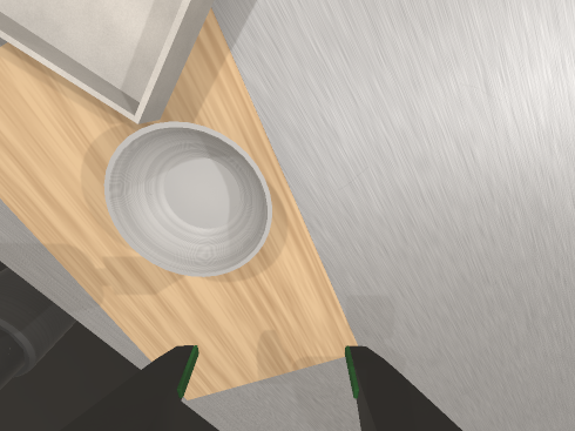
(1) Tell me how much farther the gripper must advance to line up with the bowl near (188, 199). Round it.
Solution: Still 10 cm.
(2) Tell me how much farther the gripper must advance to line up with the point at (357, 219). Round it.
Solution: Still 10 cm.
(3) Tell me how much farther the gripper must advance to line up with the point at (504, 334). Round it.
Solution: Still 10 cm.
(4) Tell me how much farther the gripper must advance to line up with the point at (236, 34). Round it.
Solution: Still 10 cm.
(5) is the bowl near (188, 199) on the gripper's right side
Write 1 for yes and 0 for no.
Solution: 0
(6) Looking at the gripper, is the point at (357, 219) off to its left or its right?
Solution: Right.
